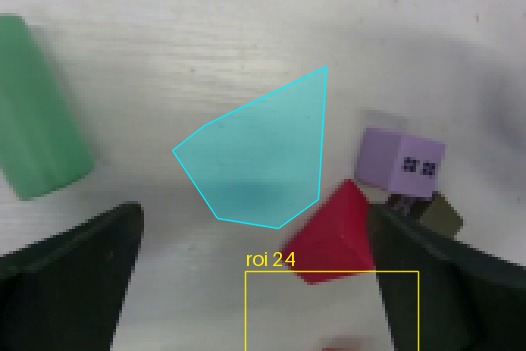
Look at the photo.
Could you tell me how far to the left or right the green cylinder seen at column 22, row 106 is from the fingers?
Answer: About 76 mm to the left, I think.
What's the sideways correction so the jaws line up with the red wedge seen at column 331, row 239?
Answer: 37 mm to the right or so.
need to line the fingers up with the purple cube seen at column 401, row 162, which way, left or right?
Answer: Right for the purple cube seen at column 401, row 162.
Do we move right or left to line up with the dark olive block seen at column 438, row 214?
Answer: Should be right.
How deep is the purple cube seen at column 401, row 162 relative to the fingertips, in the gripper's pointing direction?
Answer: 42 mm ahead.
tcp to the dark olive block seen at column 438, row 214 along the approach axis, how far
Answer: The dark olive block seen at column 438, row 214: 35 mm.
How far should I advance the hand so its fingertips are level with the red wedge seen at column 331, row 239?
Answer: Something like 12 mm.
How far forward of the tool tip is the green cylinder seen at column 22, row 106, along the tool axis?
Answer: 19 mm or so.
